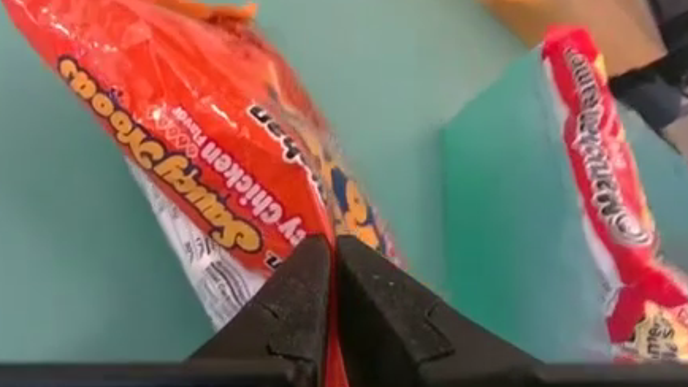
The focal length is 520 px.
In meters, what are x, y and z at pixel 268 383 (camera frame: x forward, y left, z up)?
(0.036, 0.005, -0.013)

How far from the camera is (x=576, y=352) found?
0.178 metres

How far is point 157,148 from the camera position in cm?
10.9

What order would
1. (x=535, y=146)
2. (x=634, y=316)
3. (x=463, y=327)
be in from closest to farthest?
1. (x=463, y=327)
2. (x=634, y=316)
3. (x=535, y=146)

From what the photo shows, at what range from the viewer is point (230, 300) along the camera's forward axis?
114mm

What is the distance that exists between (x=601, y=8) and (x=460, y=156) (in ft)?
0.763

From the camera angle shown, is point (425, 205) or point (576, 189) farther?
point (425, 205)

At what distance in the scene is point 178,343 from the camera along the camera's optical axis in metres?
0.151

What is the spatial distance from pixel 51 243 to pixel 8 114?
41mm

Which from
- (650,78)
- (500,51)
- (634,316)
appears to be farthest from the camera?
(650,78)

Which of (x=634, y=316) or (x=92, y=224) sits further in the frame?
(x=634, y=316)

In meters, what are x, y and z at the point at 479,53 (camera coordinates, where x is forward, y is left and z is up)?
(0.375, -0.095, 0.100)

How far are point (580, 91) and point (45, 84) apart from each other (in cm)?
20.8

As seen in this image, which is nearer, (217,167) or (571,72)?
(217,167)

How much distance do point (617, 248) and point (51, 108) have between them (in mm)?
190

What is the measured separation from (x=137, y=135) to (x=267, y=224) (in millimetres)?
35

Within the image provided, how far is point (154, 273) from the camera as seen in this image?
15.3 cm

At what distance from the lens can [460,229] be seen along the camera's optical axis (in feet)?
0.810

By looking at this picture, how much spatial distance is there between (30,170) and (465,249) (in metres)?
0.178

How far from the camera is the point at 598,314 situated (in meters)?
0.178

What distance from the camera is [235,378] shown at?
0.035 m

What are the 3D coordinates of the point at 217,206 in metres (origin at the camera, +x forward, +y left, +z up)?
(0.111, 0.028, -0.003)

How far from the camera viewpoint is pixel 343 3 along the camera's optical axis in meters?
0.281
